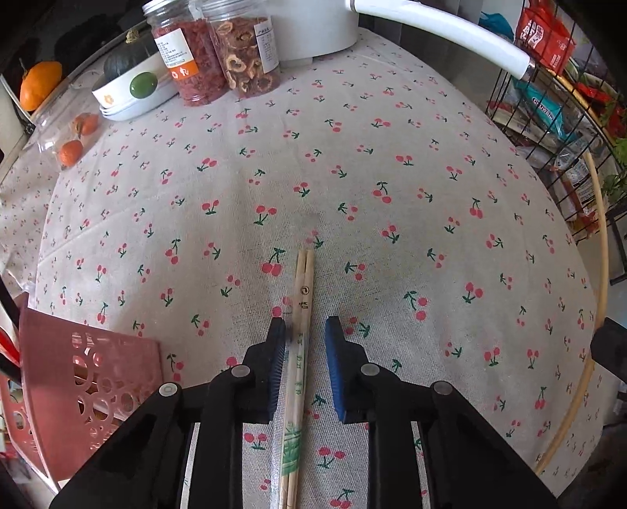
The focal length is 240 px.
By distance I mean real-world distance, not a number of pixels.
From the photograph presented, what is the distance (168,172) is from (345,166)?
0.150 meters

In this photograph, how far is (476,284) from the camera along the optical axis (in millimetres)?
127

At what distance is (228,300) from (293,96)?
7.90 inches

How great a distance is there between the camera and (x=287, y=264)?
14.1 centimetres

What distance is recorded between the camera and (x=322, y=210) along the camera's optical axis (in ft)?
0.497

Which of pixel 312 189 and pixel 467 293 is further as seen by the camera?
pixel 312 189

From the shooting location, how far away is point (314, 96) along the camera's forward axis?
0.639 ft

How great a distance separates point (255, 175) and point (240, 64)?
12.8 centimetres

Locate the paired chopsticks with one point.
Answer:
(301, 333)

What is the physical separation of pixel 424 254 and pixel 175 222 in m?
0.173

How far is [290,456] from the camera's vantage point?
0.324ft

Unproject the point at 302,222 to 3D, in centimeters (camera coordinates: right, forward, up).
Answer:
(-0.2, 15.0, 2.6)

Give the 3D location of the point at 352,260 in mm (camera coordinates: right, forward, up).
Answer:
(27, 139, 2)

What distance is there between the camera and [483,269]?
12.9cm

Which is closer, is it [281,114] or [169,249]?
[169,249]

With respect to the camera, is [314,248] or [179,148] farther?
[179,148]

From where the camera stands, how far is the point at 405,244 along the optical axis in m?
0.140

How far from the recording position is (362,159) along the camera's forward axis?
16.4cm
